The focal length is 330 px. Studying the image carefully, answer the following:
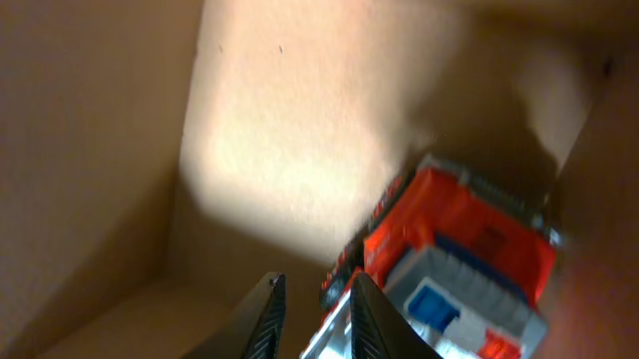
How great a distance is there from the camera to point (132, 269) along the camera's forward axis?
17.5cm

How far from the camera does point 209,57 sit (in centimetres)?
16.7

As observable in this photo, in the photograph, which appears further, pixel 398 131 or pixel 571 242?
pixel 398 131

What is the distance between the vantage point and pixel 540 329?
0.087m

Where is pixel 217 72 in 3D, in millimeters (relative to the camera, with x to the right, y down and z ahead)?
(-53, -56, 168)

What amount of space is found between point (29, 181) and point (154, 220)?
76 mm

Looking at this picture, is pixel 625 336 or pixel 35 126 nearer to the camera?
pixel 625 336

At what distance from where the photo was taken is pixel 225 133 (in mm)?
174

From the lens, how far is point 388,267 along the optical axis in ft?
0.323

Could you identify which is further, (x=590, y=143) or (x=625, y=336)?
(x=590, y=143)

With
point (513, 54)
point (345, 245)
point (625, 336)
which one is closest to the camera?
point (625, 336)

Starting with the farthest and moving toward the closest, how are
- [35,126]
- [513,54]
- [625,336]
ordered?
1. [513,54]
2. [35,126]
3. [625,336]

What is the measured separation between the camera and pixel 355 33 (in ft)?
0.479

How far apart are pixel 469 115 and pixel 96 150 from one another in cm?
15.6

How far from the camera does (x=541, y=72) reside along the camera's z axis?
0.130m

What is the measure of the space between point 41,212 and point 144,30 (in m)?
0.081

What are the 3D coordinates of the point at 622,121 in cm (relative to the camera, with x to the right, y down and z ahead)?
(10.0, -1.9, 10.7)

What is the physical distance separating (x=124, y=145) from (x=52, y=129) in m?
0.033

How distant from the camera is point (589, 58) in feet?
0.409

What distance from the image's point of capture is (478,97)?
0.138 metres

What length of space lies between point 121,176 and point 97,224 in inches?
0.90

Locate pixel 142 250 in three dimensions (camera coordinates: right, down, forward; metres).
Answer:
(-0.098, 0.039, 0.178)

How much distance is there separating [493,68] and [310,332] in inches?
6.26
